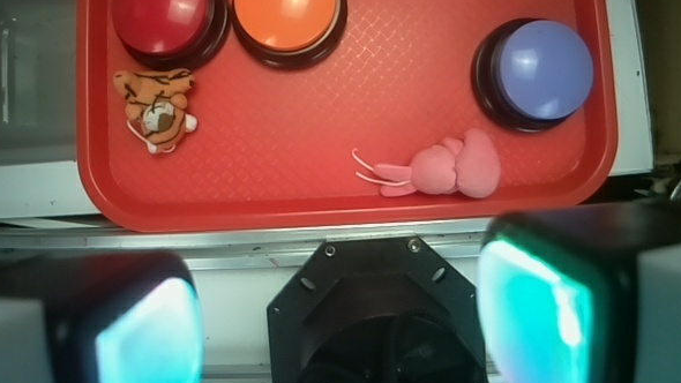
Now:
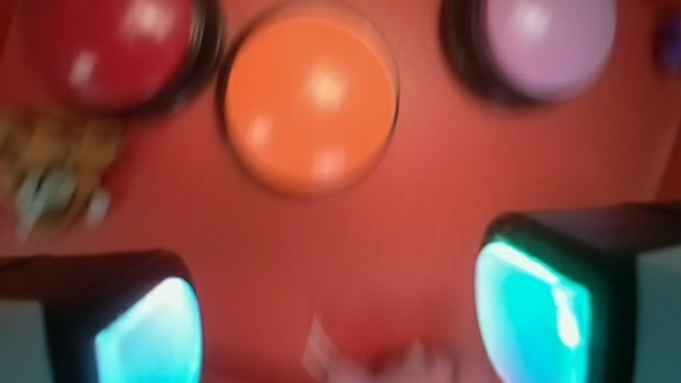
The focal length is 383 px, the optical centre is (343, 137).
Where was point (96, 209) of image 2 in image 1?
[189, 124]
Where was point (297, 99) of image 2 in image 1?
[277, 4]
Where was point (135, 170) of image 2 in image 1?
[207, 99]
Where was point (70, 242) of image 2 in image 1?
[184, 160]
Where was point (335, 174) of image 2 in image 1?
[317, 37]
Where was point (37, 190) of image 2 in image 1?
[154, 119]
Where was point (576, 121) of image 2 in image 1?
out of view
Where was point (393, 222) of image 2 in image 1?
[378, 69]
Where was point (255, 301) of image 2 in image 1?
[311, 154]
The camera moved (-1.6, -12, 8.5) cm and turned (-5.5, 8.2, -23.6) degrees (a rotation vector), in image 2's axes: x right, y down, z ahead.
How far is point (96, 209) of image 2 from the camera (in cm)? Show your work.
Same point in image 1: (189, 124)
Lens distortion: too large to triangulate
Depth by eye ≈ 17.5 cm
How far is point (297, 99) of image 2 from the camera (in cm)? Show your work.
Same point in image 1: (277, 4)
Lens distortion: small
Corrected for the turn = (277, 4) rotated by (5.5, -8.2, 23.6) degrees = (288, -70)
Parallax in y = -70 - 99 = -169 px
Pixels from centre = -70 - 137 = -207 px
Depth = (focal length * move down - pixels from centre * move ahead) / parallax = (383 * (-12) - (-207) * 8.5) / (-169) = (-4596 - (-1759.5)) / (-169) = -2836.5 / (-169) = 16.8 cm
